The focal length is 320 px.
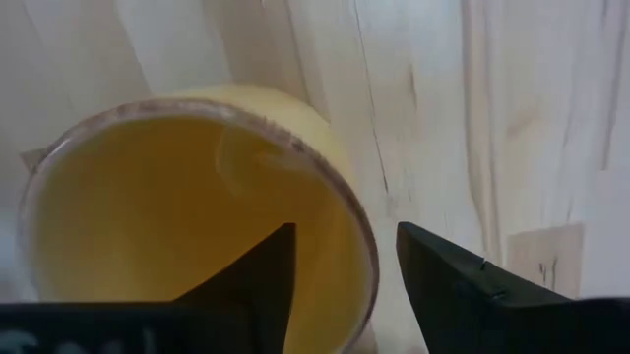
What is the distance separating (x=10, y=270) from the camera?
20.1cm

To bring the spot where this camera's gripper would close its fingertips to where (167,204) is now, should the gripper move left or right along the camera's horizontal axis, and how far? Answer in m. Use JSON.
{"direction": "left", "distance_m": 0.065}

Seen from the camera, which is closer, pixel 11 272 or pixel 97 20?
pixel 97 20

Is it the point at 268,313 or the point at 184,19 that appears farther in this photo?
the point at 184,19

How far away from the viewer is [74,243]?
0.080 metres

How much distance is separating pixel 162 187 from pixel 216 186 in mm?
31

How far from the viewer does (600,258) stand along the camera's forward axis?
19.0 cm

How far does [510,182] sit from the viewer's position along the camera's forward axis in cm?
17.4

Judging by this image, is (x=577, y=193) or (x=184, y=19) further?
(x=577, y=193)

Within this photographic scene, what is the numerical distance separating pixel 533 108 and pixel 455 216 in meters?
0.069

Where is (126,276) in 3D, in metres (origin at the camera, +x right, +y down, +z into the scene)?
(-0.056, 0.029, 0.094)

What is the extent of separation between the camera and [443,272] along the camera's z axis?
74 mm

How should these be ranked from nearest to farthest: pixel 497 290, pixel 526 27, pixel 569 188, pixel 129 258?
pixel 497 290, pixel 129 258, pixel 526 27, pixel 569 188

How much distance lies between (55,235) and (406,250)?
0.092m

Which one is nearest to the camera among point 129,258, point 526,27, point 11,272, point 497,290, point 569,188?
point 497,290

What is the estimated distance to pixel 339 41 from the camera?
0.150 m

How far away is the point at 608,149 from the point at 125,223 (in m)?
0.226

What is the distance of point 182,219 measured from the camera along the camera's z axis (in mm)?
124

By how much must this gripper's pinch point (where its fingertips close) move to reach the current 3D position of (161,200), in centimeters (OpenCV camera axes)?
(-6.6, -1.1, 0.5)

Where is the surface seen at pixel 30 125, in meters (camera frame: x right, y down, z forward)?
(-0.151, -0.028, 0.167)

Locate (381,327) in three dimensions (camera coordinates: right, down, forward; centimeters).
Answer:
(4.4, 10.1, 21.3)

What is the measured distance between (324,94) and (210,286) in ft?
0.385

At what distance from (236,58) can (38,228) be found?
0.364ft

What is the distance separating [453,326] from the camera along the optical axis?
71 mm

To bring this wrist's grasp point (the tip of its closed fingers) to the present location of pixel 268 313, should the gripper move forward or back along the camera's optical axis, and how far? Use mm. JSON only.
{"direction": "back", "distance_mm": 41}

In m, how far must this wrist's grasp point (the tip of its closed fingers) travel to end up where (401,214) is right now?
0.083

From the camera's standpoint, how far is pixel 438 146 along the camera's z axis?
0.549 feet
